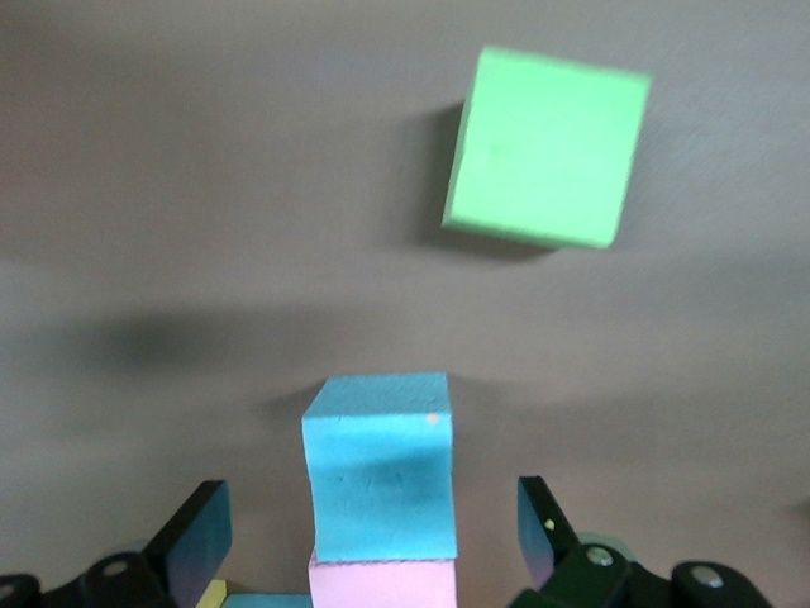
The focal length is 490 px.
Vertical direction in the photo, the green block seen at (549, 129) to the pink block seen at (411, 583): down.
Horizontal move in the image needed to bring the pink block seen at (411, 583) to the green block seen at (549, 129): right.
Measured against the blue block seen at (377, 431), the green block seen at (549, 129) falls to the right in the image.
